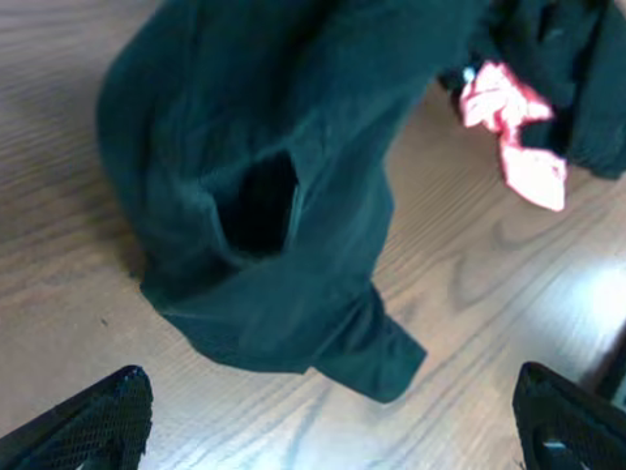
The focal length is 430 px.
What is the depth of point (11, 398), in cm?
26.9
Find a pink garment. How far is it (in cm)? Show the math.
Location: (500, 103)
Edges: (477, 74), (564, 195)
Span in pixels = √((564 - 477)² + (195 - 74)²) = 149 px
True span ≈ 18.6 cm
Distance from the camera = focal length · true span / span in pixels = 430 · 18.6 / 149 = 53.7 cm
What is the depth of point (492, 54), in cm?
49.2
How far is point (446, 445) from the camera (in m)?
0.372
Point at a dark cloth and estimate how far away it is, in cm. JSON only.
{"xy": [570, 45], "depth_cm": 47.0}
